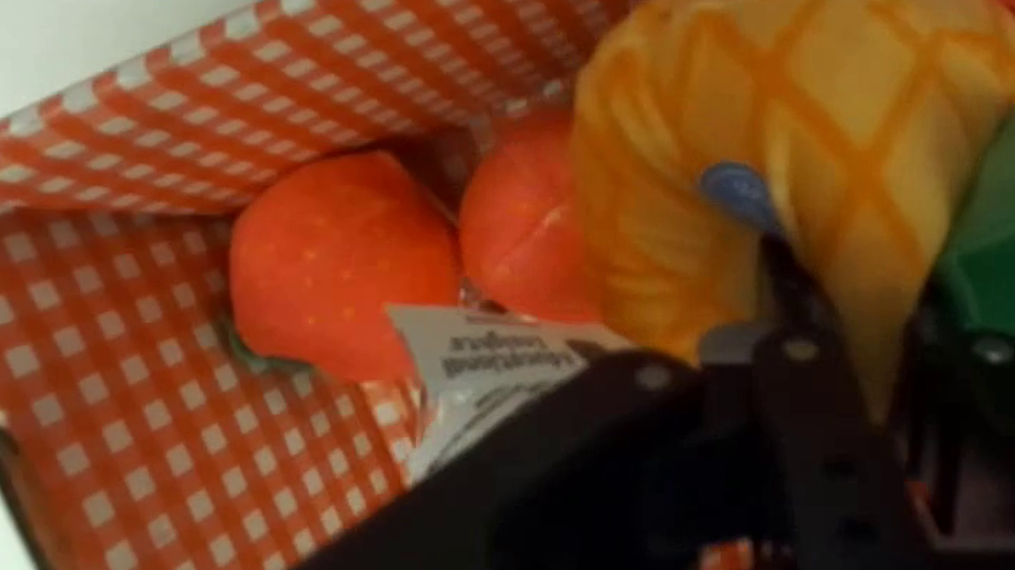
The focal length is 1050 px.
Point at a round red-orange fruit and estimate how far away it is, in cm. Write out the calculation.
Pixel: (346, 243)
Opposite edges: (231, 281), (456, 256)
Size in the image = √((456 - 231)² + (281 - 256)²) = 226 px
Physical size ≈ 5.3 cm
Distance from the camera = focal length · physical size / size in the image = 1050 · 5.3 / 226 = 24.6 cm
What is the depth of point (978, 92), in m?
0.16
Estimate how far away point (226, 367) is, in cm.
24.0
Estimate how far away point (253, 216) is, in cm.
23.7
